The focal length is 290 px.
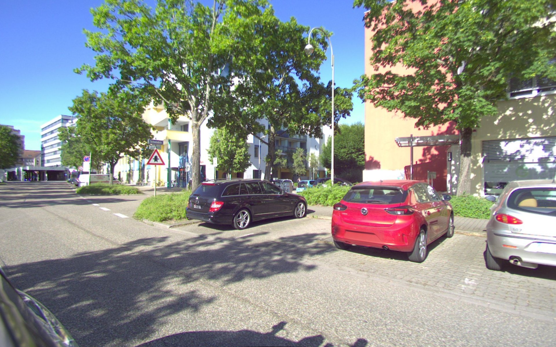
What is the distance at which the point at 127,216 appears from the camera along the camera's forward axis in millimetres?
11389

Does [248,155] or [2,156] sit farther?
[2,156]

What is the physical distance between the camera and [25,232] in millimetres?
7510

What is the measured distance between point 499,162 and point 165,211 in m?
14.9

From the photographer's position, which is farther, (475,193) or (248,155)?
(248,155)

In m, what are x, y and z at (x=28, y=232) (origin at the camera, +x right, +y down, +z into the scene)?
(-6.41, 1.52, 7.54)

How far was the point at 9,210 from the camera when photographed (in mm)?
12234

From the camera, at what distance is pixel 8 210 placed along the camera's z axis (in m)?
12.5

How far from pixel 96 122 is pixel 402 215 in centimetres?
2913

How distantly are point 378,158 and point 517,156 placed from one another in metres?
10.4

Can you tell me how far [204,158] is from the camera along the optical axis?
123 feet

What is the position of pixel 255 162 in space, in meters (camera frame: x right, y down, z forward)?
(-2.79, -1.40, 43.68)

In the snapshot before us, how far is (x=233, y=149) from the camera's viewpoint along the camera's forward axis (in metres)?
32.8

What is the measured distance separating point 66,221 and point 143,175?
4089 centimetres

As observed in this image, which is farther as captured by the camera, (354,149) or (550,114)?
(354,149)

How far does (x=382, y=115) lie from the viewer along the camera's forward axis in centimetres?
2292

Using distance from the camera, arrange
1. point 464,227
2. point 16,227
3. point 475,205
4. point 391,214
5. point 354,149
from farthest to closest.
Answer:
point 354,149 > point 475,205 > point 16,227 > point 464,227 > point 391,214

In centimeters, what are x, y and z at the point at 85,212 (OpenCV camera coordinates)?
(-810, 166, 1243)

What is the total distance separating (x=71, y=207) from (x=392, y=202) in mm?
15045

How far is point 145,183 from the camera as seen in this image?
152ft

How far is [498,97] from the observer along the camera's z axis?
37.3 ft

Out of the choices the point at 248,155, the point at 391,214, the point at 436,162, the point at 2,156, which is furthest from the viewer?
the point at 2,156

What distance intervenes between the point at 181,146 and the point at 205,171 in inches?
213
